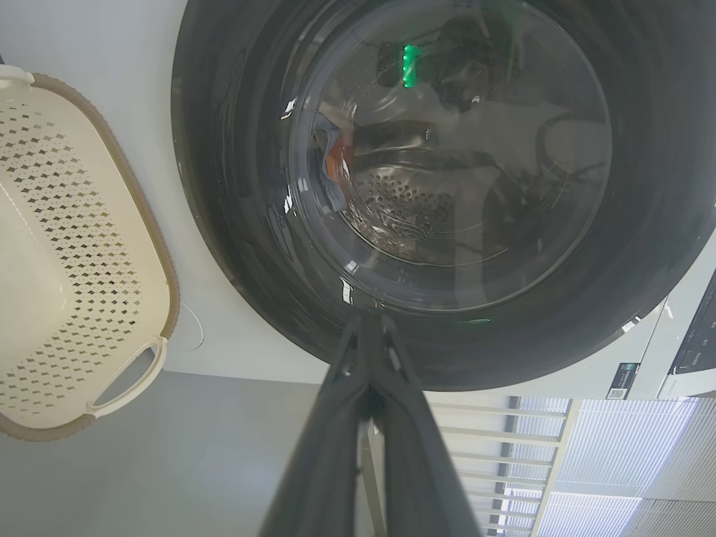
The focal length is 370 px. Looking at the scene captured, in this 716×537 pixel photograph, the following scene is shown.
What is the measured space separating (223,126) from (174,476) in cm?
57.4

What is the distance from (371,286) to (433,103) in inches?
7.92

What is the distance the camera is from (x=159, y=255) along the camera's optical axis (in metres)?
0.43

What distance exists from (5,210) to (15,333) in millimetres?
135

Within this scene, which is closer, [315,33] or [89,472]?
[315,33]

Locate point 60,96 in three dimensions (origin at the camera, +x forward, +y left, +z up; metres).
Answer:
(0.316, 0.261, 0.151)

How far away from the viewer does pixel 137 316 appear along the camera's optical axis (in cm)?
44.4

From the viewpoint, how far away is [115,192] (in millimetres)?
392

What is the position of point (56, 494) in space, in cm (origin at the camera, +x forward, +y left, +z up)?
(41.6, 34.4, -25.8)

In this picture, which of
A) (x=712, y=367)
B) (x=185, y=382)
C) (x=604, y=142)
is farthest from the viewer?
(x=185, y=382)

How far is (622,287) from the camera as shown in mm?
312

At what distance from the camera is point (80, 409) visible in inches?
13.70

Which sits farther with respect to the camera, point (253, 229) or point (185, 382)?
point (185, 382)

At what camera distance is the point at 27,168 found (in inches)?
14.92

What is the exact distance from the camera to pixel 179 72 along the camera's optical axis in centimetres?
29.6

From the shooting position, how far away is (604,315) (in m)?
0.33

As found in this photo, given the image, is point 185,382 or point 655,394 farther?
point 185,382

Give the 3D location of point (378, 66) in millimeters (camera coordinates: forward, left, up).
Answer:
(312, -18, 179)

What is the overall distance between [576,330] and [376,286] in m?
0.21

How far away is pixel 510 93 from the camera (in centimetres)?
29.9

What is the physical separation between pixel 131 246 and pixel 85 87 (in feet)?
0.55

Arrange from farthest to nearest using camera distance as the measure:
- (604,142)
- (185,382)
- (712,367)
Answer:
(185,382) → (712,367) → (604,142)

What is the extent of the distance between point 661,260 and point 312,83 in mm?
340
